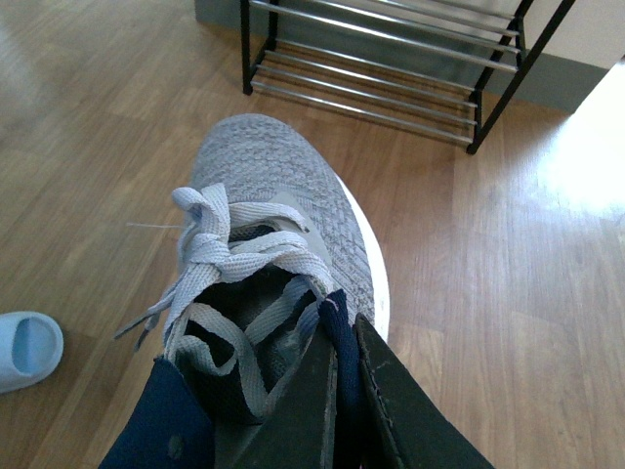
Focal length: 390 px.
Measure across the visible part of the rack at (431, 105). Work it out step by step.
Physical span ≈ 58.1 cm
Edge pixels: (242, 77), (524, 77)
Span in the image = 524 - 242 = 282 px
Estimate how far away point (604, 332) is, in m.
0.667
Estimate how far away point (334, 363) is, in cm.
7.6
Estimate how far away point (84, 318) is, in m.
0.561
